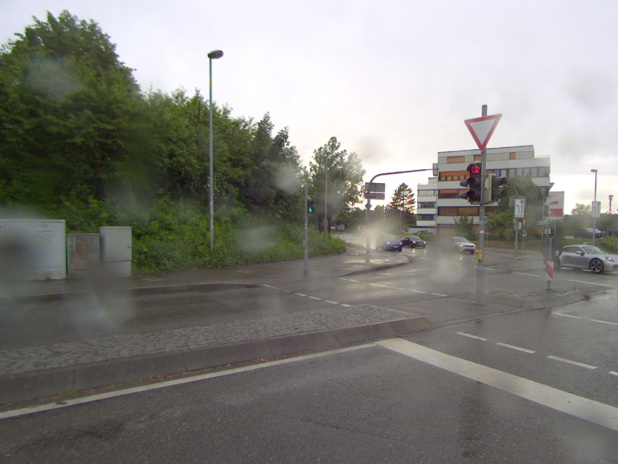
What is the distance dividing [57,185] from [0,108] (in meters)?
2.76

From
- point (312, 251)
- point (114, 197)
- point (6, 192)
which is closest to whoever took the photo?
point (6, 192)

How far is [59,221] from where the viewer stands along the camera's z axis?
1097 centimetres

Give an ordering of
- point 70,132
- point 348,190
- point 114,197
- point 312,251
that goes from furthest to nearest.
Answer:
point 348,190 → point 312,251 → point 114,197 → point 70,132

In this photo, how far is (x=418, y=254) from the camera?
2560cm

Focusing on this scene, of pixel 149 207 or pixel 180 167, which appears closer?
pixel 149 207

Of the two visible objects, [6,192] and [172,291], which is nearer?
[172,291]

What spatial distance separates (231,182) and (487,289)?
1597cm

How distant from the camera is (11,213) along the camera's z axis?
12556 mm

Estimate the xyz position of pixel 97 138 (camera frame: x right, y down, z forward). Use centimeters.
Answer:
(-770, -327, 1467)

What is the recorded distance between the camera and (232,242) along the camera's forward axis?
1652 centimetres

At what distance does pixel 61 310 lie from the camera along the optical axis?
430 inches

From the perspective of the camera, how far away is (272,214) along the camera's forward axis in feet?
79.5

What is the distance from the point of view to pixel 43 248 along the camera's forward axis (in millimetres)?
10790

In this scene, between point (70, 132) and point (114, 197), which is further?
point (114, 197)

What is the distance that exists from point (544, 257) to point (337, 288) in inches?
218

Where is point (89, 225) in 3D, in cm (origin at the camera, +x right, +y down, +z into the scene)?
(-715, -21, 1313)

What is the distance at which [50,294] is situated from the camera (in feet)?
28.7

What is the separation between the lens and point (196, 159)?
1919cm

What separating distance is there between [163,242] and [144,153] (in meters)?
3.62

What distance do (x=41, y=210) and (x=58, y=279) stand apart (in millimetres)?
3655

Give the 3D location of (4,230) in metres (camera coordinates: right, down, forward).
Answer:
(-7.70, -0.03, 10.37)

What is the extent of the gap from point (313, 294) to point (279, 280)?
109 inches
